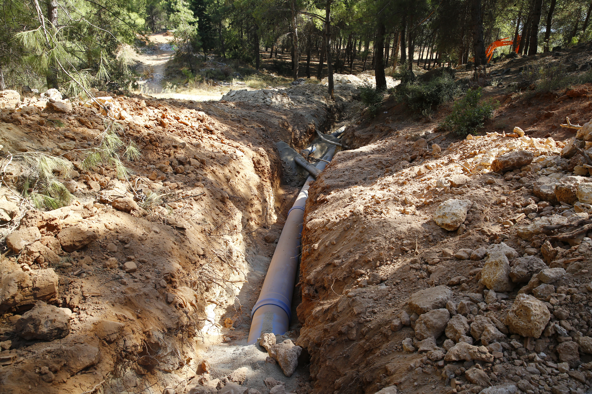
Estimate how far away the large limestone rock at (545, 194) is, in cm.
340.0
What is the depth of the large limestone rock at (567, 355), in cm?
188.0
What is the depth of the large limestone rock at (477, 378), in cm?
196.9
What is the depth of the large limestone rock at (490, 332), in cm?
223.0
